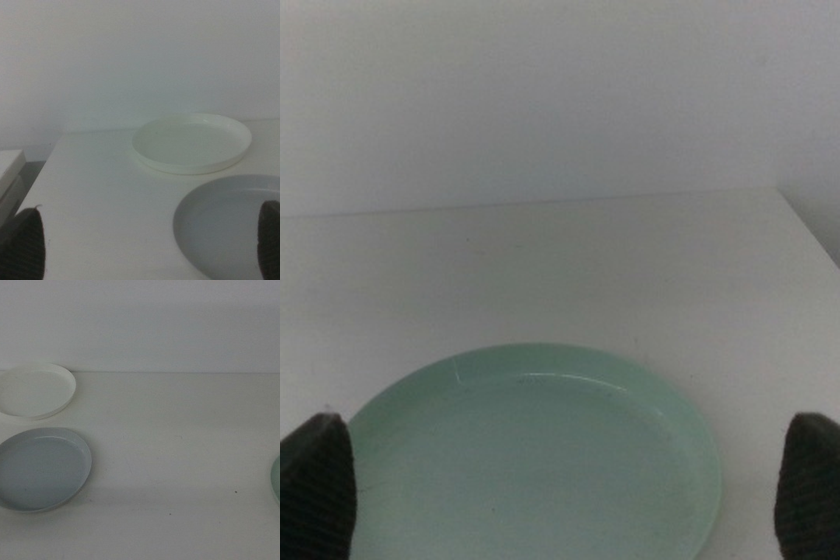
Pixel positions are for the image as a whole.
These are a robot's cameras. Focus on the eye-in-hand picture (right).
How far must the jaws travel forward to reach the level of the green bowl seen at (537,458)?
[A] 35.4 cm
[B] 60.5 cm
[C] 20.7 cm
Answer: [C]
